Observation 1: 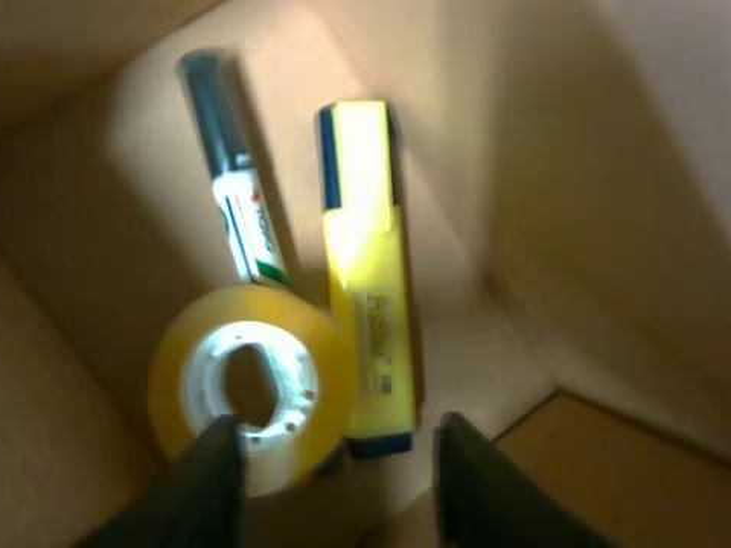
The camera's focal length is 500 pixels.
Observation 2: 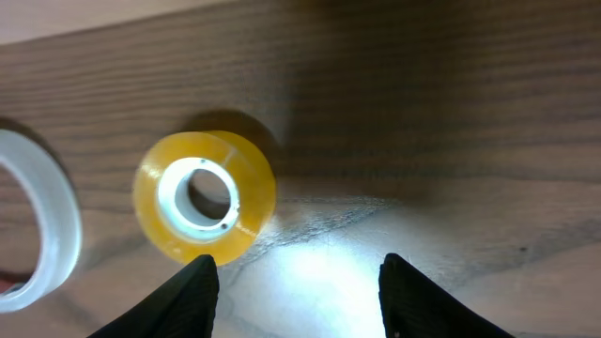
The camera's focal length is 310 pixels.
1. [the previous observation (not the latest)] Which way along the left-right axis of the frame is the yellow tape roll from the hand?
left
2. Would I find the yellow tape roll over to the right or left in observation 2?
left
